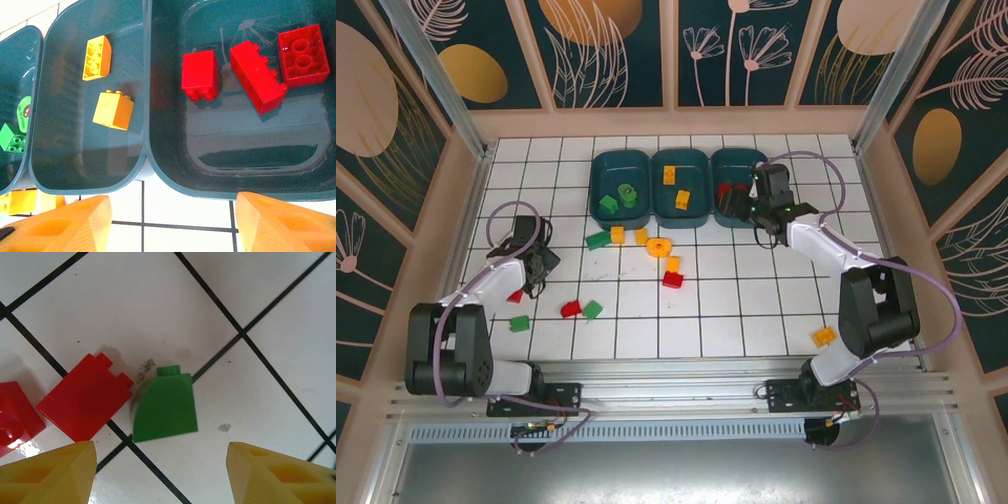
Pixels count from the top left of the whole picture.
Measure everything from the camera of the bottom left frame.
The Euclidean distance from the gripper fingertips to the green brick at (164, 407) is 20 millimeters.
